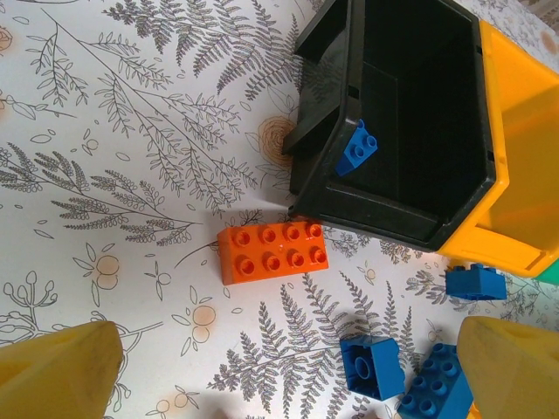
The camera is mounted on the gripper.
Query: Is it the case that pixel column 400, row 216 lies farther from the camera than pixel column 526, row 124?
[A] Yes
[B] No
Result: [B] No
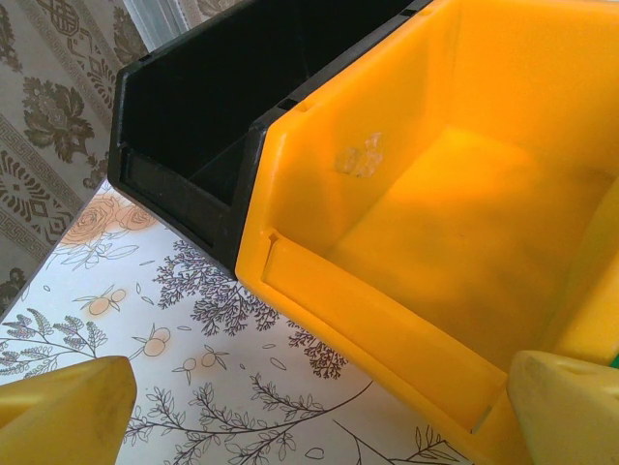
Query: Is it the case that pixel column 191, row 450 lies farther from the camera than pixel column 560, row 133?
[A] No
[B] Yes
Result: [A] No
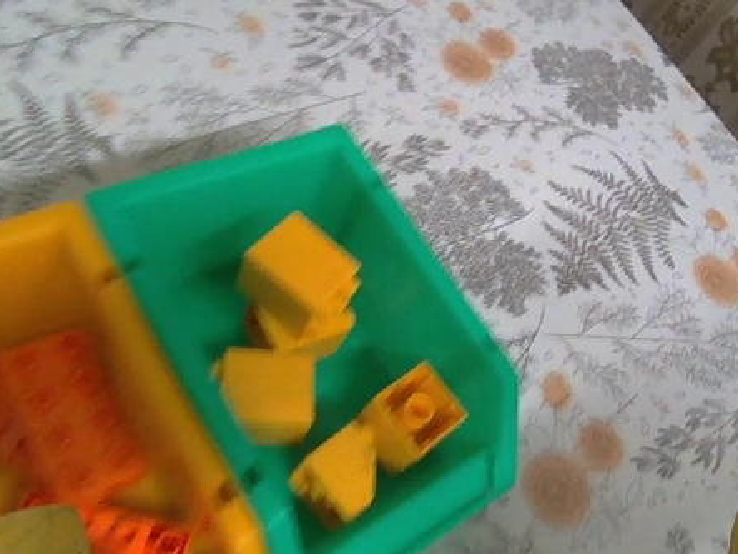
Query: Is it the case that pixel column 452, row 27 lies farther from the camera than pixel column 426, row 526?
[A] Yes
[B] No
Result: [A] Yes
